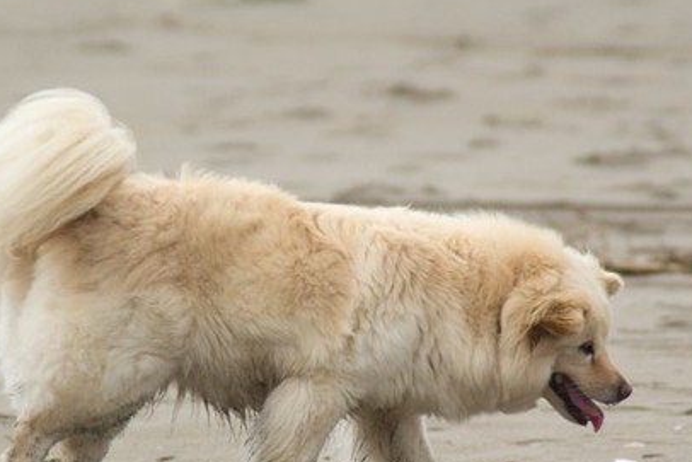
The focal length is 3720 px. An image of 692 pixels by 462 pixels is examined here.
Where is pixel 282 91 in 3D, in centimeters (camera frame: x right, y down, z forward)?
(-47, -102, 2707)

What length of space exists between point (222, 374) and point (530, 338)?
3.69ft

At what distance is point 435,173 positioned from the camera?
23.2m

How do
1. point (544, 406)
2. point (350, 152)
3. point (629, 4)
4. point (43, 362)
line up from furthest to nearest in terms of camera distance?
point (629, 4)
point (350, 152)
point (544, 406)
point (43, 362)

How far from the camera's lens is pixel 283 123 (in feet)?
83.7

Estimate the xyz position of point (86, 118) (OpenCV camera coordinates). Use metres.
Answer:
(-0.88, -0.38, 12.55)

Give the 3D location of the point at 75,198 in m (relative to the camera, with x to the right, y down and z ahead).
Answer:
(-0.90, -0.11, 12.34)

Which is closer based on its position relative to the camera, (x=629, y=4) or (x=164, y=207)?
(x=164, y=207)

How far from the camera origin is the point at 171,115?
26146mm

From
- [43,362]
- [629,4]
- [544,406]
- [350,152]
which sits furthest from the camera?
[629,4]

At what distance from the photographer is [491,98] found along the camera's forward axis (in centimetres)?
2667

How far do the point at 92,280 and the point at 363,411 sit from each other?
1.54 m

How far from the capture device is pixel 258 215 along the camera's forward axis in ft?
41.9

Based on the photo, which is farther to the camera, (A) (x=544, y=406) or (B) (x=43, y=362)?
(A) (x=544, y=406)

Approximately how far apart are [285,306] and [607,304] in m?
1.37

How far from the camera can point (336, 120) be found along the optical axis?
25713mm

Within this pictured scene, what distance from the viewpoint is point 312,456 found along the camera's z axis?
41.5 feet

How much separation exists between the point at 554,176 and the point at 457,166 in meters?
0.84

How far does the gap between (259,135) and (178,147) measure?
62 centimetres

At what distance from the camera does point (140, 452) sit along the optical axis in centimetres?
1481

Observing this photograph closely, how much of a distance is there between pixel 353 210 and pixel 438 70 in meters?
14.9

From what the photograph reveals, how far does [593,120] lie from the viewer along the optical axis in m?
25.4

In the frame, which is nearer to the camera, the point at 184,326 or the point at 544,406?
the point at 184,326
